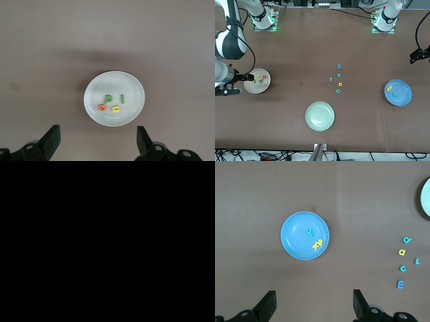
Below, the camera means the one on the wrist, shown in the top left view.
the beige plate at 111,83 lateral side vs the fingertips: right
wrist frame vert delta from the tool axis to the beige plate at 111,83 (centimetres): up 2
